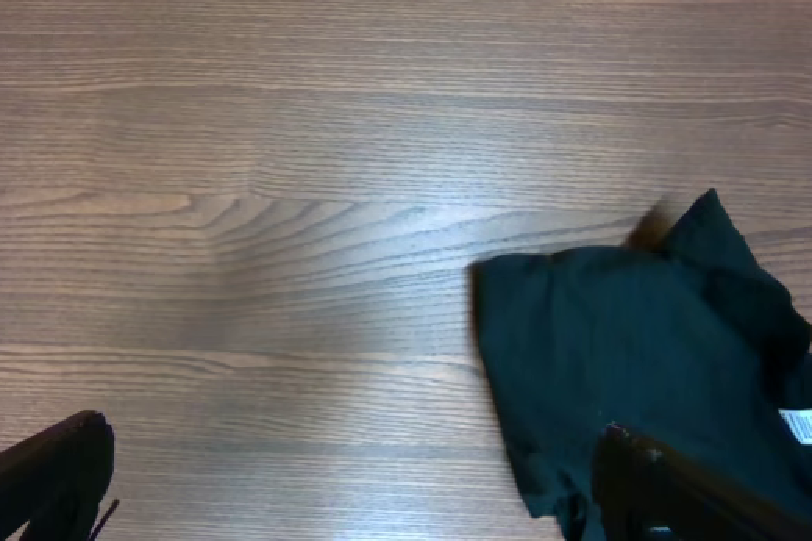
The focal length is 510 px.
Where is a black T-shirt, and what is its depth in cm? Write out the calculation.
Location: (647, 340)
Endpoints: (508, 449), (809, 355)
Size in pixels = √((809 − 508)² + (449 − 355)²) = 315 px
Actual size ≈ 24.1 cm
Depth = focal length × actual size / size in pixels = 510 × 24.1 / 315 = 39.0 cm
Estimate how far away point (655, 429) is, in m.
0.388
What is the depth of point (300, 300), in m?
0.405
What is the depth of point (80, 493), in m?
0.085
